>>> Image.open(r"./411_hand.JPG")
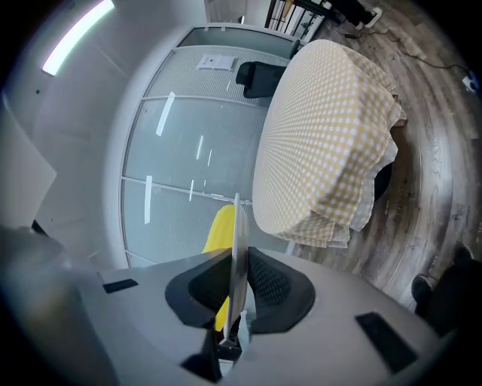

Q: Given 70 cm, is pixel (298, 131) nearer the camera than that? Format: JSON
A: {"estimate": true}
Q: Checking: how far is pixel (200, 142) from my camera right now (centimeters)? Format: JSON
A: {"estimate_cm": 110.2}
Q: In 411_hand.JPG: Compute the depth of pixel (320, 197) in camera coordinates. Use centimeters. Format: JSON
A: {"estimate_cm": 21.0}
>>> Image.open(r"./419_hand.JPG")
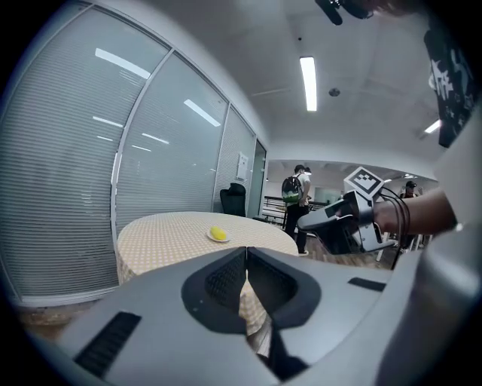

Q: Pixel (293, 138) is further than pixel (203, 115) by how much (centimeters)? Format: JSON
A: {"estimate_cm": 172.1}
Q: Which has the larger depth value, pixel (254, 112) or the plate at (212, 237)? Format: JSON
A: {"estimate": "pixel (254, 112)"}
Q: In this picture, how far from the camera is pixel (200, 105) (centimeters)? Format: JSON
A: {"estimate_cm": 108.0}
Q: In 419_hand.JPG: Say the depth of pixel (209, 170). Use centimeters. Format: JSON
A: {"estimate_cm": 138.6}
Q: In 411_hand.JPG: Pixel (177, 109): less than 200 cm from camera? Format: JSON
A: {"estimate": true}
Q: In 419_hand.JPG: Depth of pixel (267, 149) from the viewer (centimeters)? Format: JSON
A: {"estimate_cm": 304.3}
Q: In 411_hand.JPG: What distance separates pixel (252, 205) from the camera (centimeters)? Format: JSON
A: {"estimate_cm": 120.1}
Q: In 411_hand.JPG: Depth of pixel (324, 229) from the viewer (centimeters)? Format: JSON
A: {"estimate_cm": 28.1}
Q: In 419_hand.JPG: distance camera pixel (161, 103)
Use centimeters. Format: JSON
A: {"estimate_cm": 72.3}
